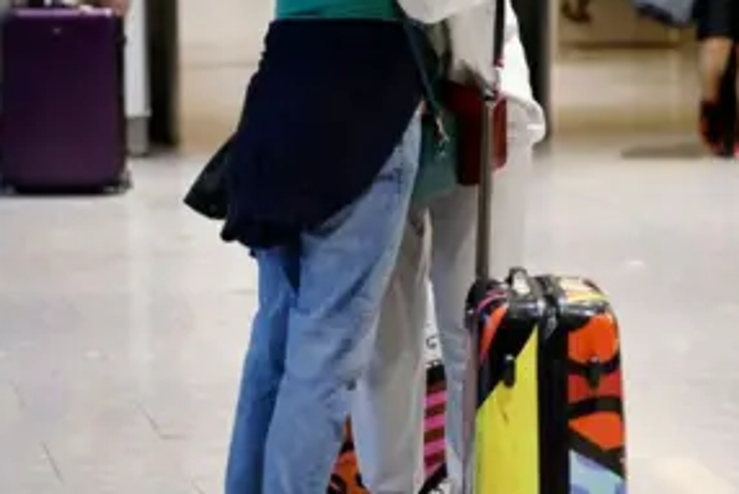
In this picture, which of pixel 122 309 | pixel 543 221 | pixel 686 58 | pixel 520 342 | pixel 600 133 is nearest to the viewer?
pixel 520 342

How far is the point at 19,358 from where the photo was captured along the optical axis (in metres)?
7.87

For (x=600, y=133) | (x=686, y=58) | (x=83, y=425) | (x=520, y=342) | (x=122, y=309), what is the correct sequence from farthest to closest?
(x=686, y=58), (x=600, y=133), (x=122, y=309), (x=83, y=425), (x=520, y=342)

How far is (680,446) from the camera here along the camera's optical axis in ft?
21.2

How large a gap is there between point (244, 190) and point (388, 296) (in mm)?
515

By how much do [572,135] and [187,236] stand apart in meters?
4.44

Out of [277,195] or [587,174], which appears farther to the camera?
[587,174]

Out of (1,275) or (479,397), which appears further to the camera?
(1,275)

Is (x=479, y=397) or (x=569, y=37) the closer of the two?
(x=479, y=397)

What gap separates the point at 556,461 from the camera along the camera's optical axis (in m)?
4.52

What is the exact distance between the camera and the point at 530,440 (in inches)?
178

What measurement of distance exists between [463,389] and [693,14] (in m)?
8.64

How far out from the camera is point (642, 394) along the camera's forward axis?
7.12 metres

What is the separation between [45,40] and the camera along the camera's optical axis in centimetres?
1187

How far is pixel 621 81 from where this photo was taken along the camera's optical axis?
1825 centimetres

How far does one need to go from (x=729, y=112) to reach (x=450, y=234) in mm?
8807

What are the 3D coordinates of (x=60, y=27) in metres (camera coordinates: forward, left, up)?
(11.85, 1.36, 0.97)

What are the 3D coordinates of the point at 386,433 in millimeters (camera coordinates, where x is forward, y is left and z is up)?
(5035, -32, -349)

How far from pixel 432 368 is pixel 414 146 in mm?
877

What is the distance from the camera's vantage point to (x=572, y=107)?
16.3 metres

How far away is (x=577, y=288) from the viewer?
186 inches

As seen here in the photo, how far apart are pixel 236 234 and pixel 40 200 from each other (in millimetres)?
7412

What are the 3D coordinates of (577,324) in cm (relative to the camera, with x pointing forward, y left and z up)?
(453, -35, -13)
